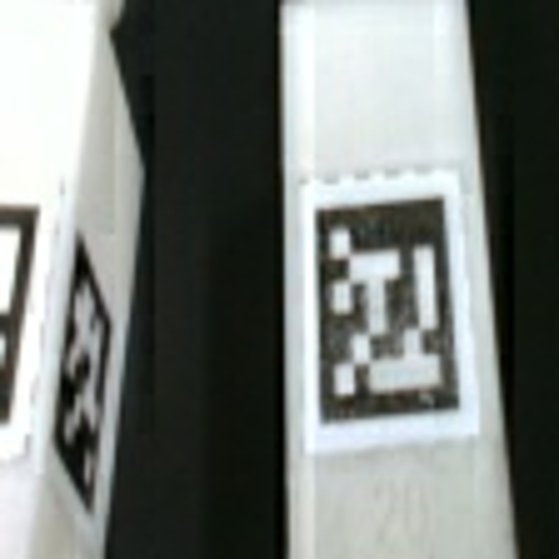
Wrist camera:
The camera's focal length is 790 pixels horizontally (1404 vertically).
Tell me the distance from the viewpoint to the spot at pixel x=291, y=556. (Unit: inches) 4.3 in
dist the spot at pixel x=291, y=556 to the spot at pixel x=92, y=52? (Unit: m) 0.059 m
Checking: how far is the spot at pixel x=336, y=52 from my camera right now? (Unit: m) 0.129 m
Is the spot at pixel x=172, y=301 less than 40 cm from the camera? Yes
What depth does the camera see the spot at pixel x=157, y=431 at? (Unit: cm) 14.5 cm
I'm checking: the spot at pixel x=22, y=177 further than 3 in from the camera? Yes
